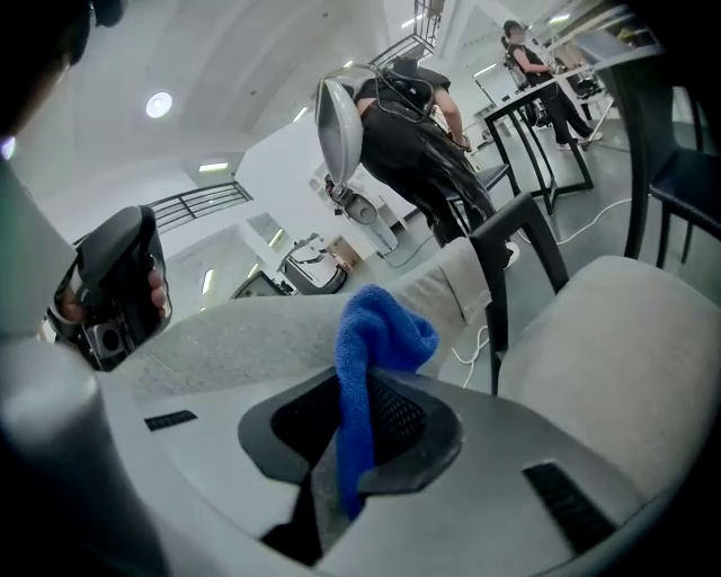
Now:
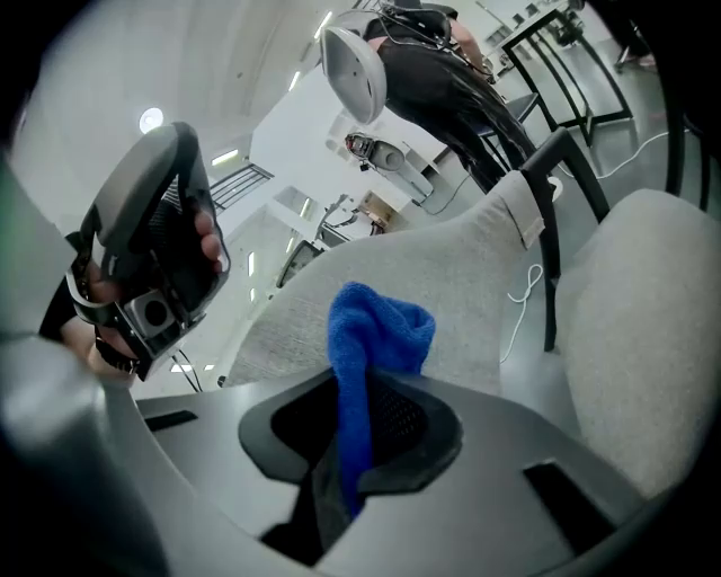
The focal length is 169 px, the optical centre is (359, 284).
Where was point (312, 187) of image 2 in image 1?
[286, 220]
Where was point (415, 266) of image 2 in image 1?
[310, 343]
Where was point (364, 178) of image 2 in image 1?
[336, 222]
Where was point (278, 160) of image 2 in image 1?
[262, 186]
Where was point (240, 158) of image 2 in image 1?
[227, 172]
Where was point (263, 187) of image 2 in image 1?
[239, 207]
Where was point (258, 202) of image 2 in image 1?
[231, 220]
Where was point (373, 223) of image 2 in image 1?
[338, 266]
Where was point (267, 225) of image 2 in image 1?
[233, 246]
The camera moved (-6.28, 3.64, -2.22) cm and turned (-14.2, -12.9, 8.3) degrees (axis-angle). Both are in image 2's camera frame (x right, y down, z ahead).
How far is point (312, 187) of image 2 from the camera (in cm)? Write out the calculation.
Same point in image 1: (286, 220)
Lens distortion: too large to triangulate
Depth by eye: about 339.1 cm
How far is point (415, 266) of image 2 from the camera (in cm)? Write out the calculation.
Same point in image 1: (310, 343)
Lens distortion: small
Corrected for the turn = (310, 343) rotated by (14.2, 12.9, -8.3) degrees = (356, 301)
Disparity in x = 356 - 415 = -59 px
Pixels from centre = 356 - 359 = -3 px
Depth = (focal length * move right - pixels from centre * move ahead) / disparity = (169 * (-6.28) - (-3) * (-2.22)) / (-59) = (-1061.32 - 6.66) / (-59) = -1067.98 / (-59) = 18.1 cm
